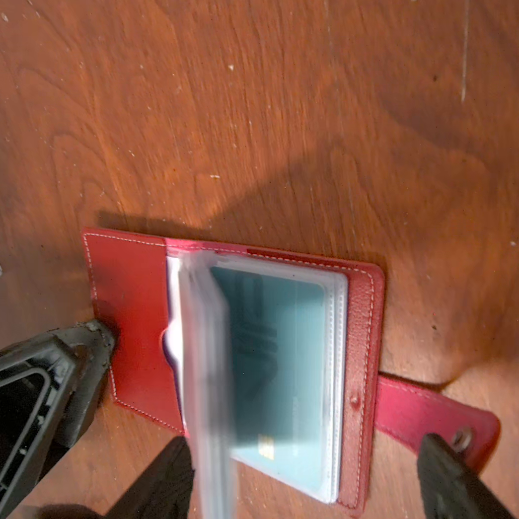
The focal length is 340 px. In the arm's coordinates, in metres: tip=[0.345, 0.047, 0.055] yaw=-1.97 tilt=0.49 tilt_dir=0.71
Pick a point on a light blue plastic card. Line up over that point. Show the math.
Light blue plastic card: at (276, 365)
Going straight down, the gripper lands at: (349, 370)
Gap right in the picture ≈ -0.032 m
Gap up in the picture ≈ -0.005 m
Picture right, in the arm's axes = (cos(yaw), sin(yaw)) = (cos(-1.97), sin(-1.97)) = (-0.389, -0.921)
Picture up, in the arm's axes = (-sin(yaw), cos(yaw)) = (0.921, -0.389)
Move = gap right × picture right + gap up × picture up = -0.032 × (-0.389, -0.921) + (-0.005) × (0.921, -0.389) = (0.008, 0.031) m
Target = tip + move = (0.345, 0.047) + (0.008, 0.031) = (0.353, 0.078) m
Distance to move = √(0.008² + 0.031²) = 0.032 m
Already lined up (within 0.02 m)? 0.032 ≥ 0.02, so no
